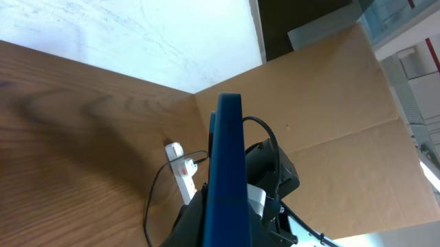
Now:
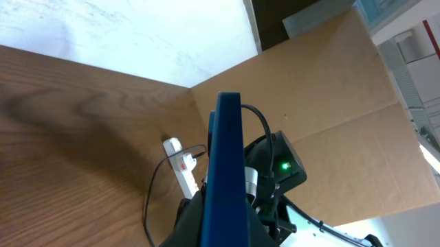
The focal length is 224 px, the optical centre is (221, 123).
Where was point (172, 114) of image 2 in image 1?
[175, 119]
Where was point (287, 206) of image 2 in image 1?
[289, 216]
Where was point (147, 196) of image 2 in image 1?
[148, 199]
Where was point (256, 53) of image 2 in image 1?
[260, 63]
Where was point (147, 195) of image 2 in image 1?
[148, 198]
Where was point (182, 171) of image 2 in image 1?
[183, 176]
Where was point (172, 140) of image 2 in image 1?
[175, 145]
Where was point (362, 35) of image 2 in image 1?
[366, 50]
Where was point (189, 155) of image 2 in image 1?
[190, 160]
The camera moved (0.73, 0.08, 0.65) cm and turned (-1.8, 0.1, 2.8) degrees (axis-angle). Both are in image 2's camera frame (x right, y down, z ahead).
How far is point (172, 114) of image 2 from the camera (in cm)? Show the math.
In image 1: (175, 119)
Lens distortion: small
Corrected for the turn = (175, 119) rotated by (1.8, -0.1, -2.8) degrees = (174, 114)
Shift in x = 174 - 172 = 2 px, too small to triangulate
Depth ~ 79.2 cm
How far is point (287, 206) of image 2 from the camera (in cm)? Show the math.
In image 1: (289, 216)
Lens distortion: small
Corrected for the turn = (289, 216) rotated by (1.8, -0.1, -2.8) degrees = (292, 204)
Shift in x = 292 - 287 = 5 px, too small to triangulate
Depth ~ 34.0 cm
